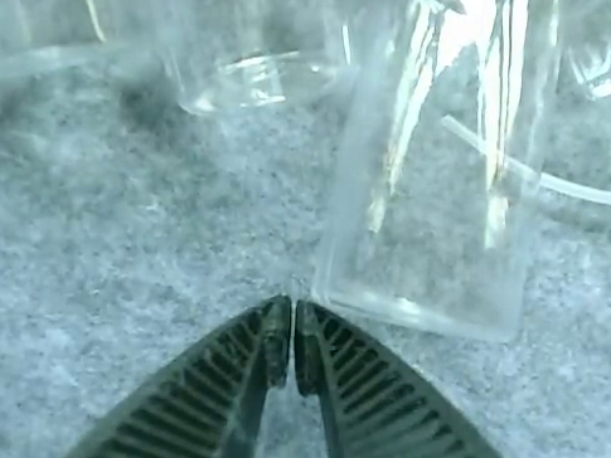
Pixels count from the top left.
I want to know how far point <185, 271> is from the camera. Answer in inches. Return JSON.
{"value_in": 5.4}
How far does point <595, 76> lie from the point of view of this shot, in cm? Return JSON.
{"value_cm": 14.2}
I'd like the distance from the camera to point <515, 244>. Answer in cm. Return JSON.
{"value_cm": 13.8}
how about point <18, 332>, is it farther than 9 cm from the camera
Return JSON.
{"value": true}
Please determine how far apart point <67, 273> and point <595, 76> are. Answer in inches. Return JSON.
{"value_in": 5.5}
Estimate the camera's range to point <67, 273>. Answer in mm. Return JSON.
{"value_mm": 138}
